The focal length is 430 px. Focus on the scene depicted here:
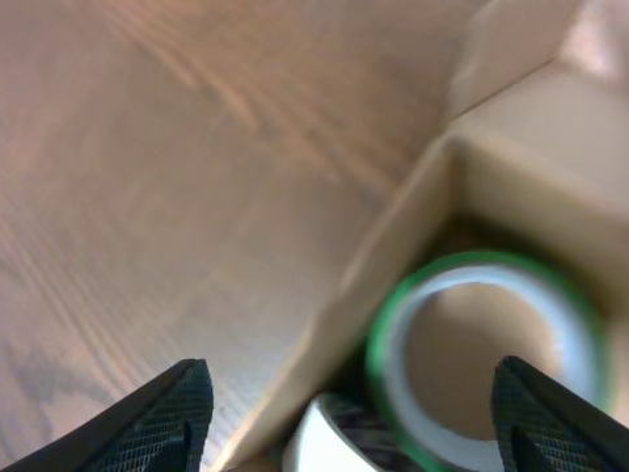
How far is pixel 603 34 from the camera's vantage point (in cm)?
22.3

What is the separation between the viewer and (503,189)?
0.147 m

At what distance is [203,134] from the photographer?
0.295m

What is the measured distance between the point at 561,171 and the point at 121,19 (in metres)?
0.355

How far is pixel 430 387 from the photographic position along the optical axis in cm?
21.1

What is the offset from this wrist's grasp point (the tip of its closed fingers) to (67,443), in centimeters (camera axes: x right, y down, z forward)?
(-4.3, -0.5, -3.2)

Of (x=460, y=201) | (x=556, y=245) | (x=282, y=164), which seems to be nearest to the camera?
(x=556, y=245)

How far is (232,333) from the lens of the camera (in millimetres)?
253

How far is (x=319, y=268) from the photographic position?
245 mm

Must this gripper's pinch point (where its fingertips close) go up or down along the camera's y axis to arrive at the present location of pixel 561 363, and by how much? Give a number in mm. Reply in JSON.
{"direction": "down", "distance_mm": 27}

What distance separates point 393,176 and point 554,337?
0.119m

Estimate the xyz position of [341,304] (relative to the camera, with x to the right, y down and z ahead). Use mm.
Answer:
(9, 22, 139)

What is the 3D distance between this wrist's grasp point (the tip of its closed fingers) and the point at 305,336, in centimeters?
14.6

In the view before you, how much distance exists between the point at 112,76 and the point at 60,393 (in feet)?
0.749

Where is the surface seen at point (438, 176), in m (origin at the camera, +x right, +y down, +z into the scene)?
(0.044, -0.021, 0.148)

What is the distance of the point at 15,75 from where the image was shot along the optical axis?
372 mm

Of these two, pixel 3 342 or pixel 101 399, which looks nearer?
pixel 101 399

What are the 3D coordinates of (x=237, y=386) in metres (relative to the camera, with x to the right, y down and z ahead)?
(-0.043, 0.085, 0.244)

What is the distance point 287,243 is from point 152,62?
18.4 cm

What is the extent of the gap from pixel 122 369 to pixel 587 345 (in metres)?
0.255

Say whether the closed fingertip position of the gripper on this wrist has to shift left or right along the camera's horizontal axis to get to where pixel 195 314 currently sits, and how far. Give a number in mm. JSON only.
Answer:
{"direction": "left", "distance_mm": 79}

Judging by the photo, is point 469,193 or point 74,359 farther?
point 74,359

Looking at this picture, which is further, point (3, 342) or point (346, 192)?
point (3, 342)

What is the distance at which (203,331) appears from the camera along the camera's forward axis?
0.852 feet

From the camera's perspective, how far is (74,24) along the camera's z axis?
365 millimetres

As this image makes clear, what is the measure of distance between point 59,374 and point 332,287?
0.189 metres

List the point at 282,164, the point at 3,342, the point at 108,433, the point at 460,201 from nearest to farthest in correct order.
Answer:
the point at 108,433 < the point at 460,201 < the point at 282,164 < the point at 3,342
